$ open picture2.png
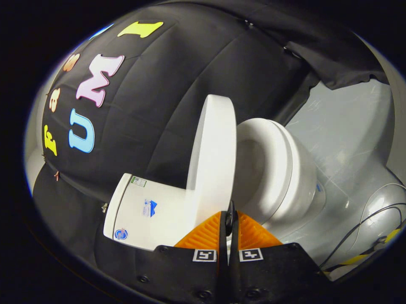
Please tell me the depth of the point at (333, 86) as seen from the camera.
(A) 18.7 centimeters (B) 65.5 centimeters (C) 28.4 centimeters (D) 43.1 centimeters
D
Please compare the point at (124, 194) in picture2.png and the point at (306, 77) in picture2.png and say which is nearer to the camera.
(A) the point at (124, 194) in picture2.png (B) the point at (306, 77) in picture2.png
A
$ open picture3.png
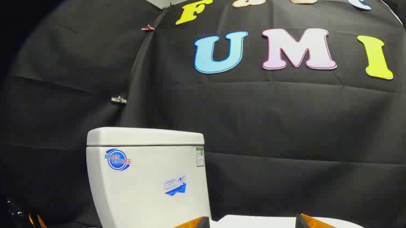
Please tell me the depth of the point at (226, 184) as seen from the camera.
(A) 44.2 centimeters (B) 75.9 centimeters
B
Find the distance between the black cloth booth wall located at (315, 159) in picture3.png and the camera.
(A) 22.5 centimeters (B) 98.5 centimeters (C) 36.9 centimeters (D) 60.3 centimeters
D
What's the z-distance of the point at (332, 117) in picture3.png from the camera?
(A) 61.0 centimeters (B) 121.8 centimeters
A
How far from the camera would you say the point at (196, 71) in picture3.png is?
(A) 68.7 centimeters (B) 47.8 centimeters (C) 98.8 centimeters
C
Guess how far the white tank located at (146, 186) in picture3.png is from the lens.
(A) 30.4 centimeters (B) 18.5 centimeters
A
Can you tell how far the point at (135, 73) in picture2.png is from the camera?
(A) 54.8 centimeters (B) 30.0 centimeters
A
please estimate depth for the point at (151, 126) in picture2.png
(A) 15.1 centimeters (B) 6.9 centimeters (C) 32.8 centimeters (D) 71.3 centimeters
D
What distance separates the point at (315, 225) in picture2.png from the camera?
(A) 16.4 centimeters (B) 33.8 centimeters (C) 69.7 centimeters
B
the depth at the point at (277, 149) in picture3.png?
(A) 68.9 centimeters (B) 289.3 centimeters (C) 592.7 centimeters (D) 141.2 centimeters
A
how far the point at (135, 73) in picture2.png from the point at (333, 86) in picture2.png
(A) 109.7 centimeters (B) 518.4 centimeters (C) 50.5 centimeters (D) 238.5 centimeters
A
